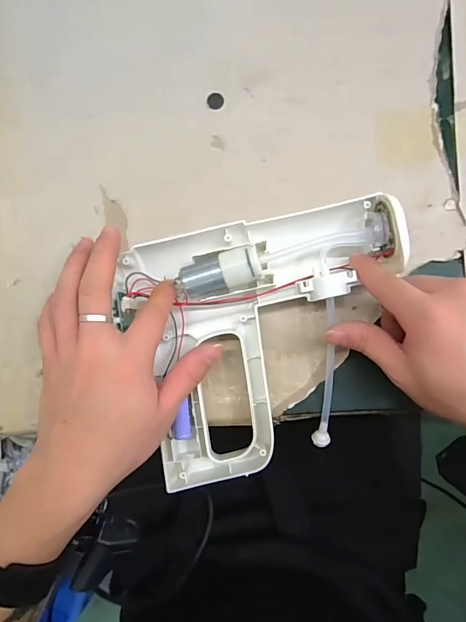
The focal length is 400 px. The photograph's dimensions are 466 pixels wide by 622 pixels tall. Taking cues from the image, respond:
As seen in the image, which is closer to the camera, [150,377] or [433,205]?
[150,377]

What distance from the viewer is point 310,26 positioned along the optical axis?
342mm

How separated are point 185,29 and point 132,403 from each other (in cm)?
30.4

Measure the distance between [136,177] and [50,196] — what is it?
0.072 m

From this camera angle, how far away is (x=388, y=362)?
25.5cm

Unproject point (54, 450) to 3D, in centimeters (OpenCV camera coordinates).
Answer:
(-10.7, 8.5, 23.9)

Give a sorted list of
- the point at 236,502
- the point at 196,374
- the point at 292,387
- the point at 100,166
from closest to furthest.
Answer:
1. the point at 196,374
2. the point at 292,387
3. the point at 100,166
4. the point at 236,502

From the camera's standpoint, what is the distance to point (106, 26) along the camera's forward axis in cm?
34.9

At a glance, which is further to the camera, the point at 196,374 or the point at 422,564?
the point at 422,564

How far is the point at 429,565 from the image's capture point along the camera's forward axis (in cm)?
107.3

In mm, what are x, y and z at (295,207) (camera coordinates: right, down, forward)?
(50, -80, 319)

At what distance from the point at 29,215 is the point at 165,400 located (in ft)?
0.657

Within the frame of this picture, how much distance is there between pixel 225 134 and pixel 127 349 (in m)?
0.195

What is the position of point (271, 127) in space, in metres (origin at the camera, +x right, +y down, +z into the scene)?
(0.031, -0.145, 0.332)

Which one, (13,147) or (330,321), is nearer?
(330,321)

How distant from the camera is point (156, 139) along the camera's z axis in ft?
1.117

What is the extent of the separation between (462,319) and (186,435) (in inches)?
7.82

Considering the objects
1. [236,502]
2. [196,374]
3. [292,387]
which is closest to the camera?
[196,374]

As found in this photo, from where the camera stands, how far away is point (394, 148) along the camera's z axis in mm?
324

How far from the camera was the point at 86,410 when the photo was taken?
0.235 meters

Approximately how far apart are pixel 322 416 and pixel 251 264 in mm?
132

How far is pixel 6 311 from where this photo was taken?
0.337 m

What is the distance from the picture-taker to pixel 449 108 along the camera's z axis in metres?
0.327
